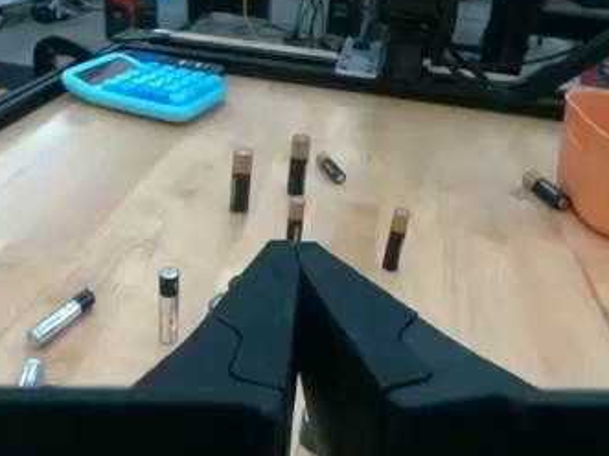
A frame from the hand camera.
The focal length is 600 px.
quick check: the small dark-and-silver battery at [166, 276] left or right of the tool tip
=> Left.
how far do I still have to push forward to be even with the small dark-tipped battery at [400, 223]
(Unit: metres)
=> ~0.247 metres.
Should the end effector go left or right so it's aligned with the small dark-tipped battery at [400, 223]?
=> Right.
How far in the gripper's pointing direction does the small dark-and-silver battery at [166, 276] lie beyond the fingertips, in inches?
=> ~6.5 inches.
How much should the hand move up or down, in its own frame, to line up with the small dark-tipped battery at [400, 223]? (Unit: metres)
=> Down by 0.109 metres.
